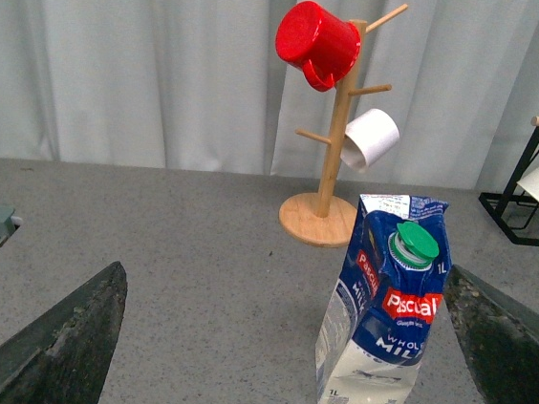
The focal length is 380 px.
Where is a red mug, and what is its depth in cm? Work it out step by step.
Pixel: (318, 43)
Opposite edges: (286, 14), (348, 70)
Apparent span = √((348 - 286)² + (70 - 14)²) = 84 px
True span ≈ 9.2 cm
Depth = focal length · true span / apparent span = 380 · 9.2 / 84 = 41.6 cm
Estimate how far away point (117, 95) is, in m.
0.651
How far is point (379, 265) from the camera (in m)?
0.268
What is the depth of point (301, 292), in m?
0.478
